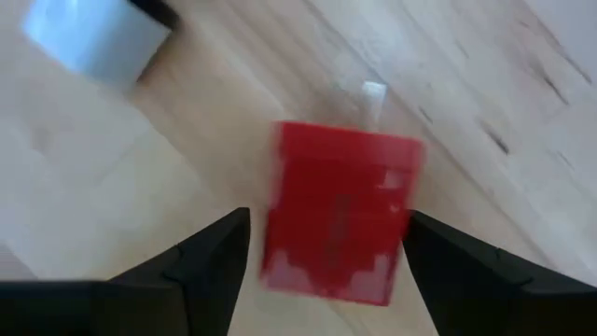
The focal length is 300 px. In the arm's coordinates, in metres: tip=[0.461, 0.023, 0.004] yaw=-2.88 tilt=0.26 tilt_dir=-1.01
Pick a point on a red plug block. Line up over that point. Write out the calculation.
Red plug block: pixel (339, 215)
Spot straight below the gripper: (328, 221)
Error right in the picture ≈ 0.003 m
Error up in the picture ≈ 0.008 m
Picture right, in the arm's axes = (cos(yaw), sin(yaw)) = (cos(-2.88), sin(-2.88)) = (-0.966, -0.259)
Picture up, in the arm's axes = (-sin(yaw), cos(yaw)) = (0.259, -0.966)
Move = error right · picture right + error up · picture up = 0.003 · (-0.966, -0.259) + 0.008 · (0.259, -0.966) = (-0.001, -0.009) m
New position = tip + move = (0.461, 0.023) + (-0.001, -0.009) = (0.460, 0.014) m
Distance to move = √((-0.001)² + (-0.009)²) = 0.009 m
Already lined up (within 0.02 m)? 0.009 < 0.02, so yes
